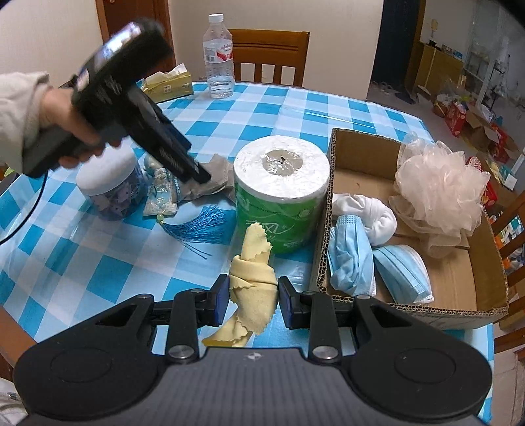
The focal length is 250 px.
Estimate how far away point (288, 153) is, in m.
0.245
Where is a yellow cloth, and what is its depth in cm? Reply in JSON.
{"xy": [252, 280], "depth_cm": 14.0}
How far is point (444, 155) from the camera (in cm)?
22.8
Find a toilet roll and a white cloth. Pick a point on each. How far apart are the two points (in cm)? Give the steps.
Toilet roll: at (281, 173), depth ≈ 22.5 cm
White cloth: at (380, 222), depth ≈ 24.6 cm
Difference across the image ≈ 12.2 cm
Depth difference = 24.6 − 22.5 = 2.1 cm
Straight-line distance = √(difference across the image² + depth difference²) = √(12.2² + 2.1²) = 12.4 cm
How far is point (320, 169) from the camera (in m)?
0.231
